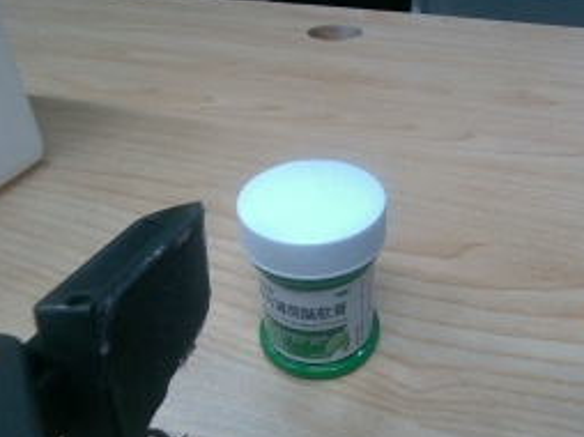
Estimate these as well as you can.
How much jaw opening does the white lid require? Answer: 3.7 cm
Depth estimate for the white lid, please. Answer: 13.2 cm
